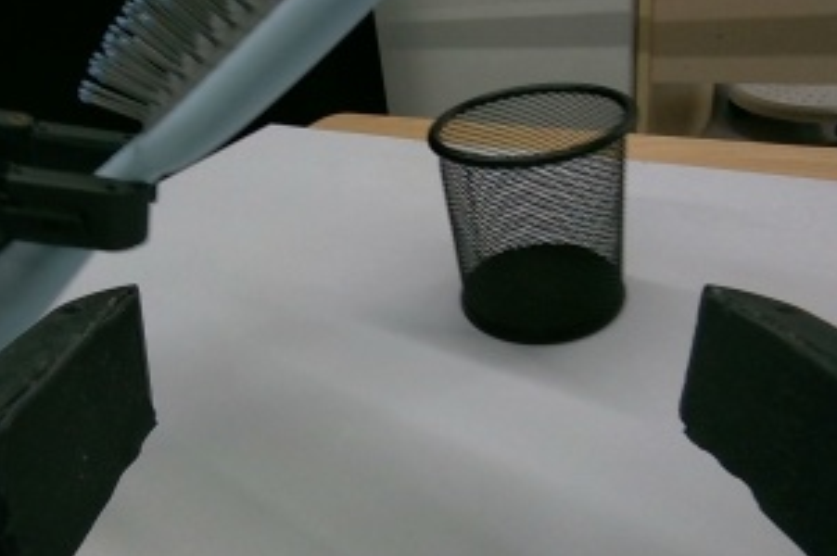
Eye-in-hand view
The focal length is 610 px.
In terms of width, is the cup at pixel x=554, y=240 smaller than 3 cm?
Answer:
No.
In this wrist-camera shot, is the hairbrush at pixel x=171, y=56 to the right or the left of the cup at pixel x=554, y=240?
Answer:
Left.
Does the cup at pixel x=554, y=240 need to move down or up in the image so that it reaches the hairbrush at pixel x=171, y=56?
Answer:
Up.
